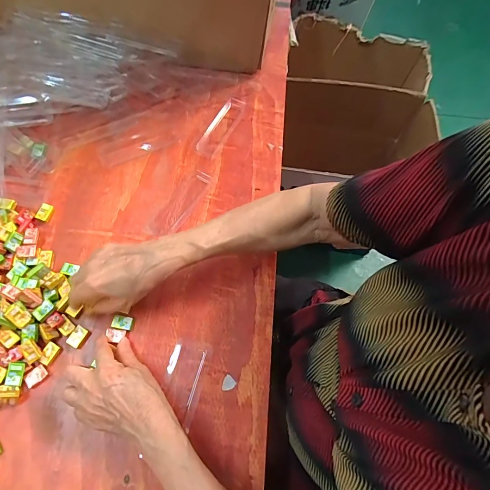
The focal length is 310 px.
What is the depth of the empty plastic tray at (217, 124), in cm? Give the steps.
Endpoints: (239, 99), (202, 155)
True size ≈ 11.3 cm
Apparent size = √((239 − 202)² + (155 − 99)²) = 67 px
Distance from the camera = focal length × true size ÷ apparent size = 310 × 11.3 ÷ 67 = 52.3 cm
